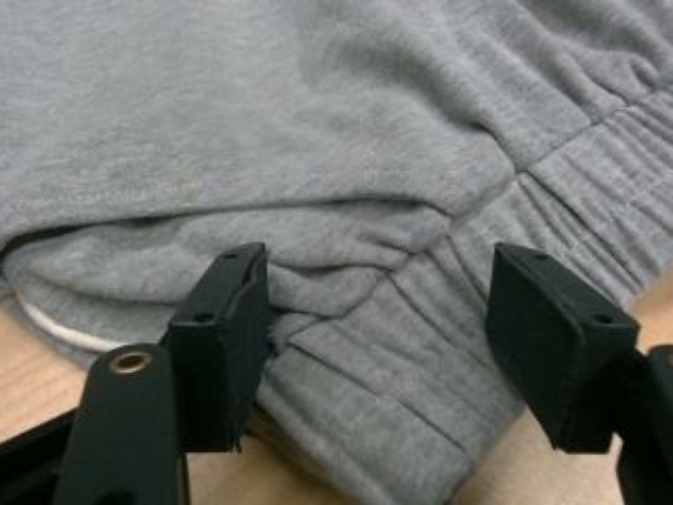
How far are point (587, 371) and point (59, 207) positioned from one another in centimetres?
11.4

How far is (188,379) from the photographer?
0.220 feet

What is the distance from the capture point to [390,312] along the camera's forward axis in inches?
3.90

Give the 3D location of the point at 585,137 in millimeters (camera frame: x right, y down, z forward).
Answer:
(76, -35, 138)

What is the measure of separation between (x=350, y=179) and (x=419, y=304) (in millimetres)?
37

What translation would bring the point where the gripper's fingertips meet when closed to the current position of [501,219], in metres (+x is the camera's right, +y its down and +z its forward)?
(0.032, -0.016, 0.001)

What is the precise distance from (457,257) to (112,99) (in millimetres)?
109

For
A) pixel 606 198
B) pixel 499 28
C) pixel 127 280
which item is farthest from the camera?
pixel 499 28

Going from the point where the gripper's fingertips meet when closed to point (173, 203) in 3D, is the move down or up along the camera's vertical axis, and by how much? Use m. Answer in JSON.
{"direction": "up", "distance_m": 0.020}

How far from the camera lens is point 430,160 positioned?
120mm

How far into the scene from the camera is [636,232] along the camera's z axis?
0.115 meters

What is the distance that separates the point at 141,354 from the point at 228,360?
0.012 meters

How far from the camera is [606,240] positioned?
0.111m

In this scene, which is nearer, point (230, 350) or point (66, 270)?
point (230, 350)

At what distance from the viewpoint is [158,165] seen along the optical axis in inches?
4.74

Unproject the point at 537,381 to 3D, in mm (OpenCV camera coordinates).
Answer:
(34, 22, 77)

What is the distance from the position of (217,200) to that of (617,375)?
9.0 centimetres

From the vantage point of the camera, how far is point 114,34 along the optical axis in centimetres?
15.0

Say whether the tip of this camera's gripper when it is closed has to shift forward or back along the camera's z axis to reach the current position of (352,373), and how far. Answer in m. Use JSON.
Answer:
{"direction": "back", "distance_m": 0.022}

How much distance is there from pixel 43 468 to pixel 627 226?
0.428ft

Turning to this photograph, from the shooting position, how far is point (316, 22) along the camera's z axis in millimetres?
162

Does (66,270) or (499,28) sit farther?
(499,28)

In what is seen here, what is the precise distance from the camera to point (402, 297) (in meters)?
0.101

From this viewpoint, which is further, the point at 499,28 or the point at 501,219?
the point at 499,28

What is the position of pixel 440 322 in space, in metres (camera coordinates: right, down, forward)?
(0.022, 0.015, 0.097)

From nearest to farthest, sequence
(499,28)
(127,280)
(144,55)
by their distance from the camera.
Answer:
(127,280)
(144,55)
(499,28)

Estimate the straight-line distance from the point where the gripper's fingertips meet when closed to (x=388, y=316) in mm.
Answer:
16
